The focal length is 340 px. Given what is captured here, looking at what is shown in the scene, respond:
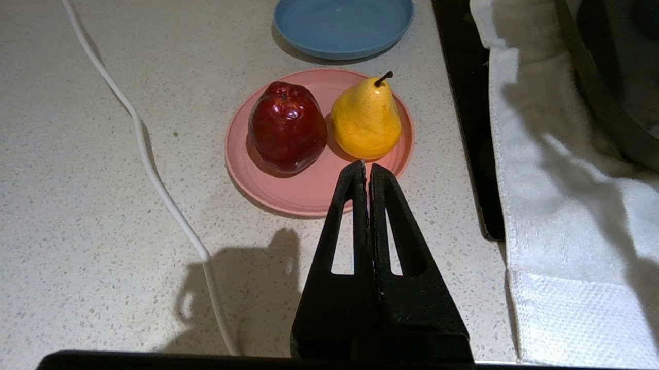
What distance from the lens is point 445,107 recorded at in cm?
41.2

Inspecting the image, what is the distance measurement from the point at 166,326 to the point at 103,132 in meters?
0.27

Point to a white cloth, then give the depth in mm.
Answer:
(556, 205), 318 mm

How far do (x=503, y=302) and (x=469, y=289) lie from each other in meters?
0.03

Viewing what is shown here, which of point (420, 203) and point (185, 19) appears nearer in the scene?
point (420, 203)

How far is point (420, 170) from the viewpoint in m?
0.36

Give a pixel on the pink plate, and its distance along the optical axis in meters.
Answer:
[304,190], 0.352 meters

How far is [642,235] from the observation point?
29.4cm

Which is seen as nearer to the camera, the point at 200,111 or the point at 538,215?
the point at 538,215

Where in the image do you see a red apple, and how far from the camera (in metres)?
[287,126], 0.302 metres

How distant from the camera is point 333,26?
0.51 meters

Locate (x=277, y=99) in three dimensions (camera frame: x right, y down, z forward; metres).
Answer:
(-0.045, -0.079, 0.299)

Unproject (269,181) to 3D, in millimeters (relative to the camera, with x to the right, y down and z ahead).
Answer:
(-63, -9, 359)

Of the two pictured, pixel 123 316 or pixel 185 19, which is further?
pixel 185 19

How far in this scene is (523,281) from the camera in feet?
0.95

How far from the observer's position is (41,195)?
37.6 centimetres

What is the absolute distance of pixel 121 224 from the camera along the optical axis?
1.146 feet

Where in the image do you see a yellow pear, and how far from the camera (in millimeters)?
(367, 118), 313 millimeters

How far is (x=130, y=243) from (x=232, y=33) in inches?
13.87

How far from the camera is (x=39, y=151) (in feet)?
1.35

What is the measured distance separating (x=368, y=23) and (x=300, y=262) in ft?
1.26
